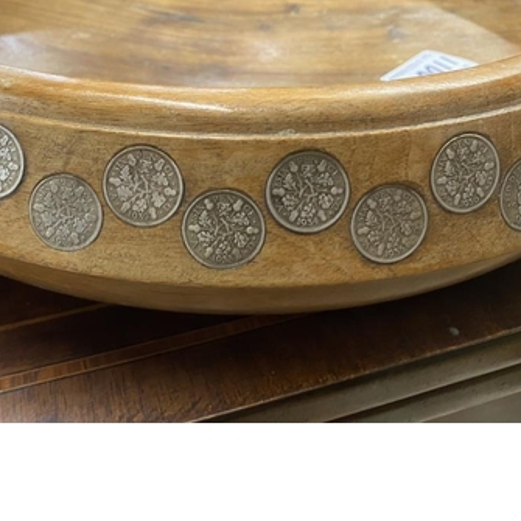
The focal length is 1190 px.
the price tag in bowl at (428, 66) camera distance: 38.4 cm
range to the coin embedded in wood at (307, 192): 27.3 cm
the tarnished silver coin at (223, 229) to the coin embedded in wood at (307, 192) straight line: 2.1 cm
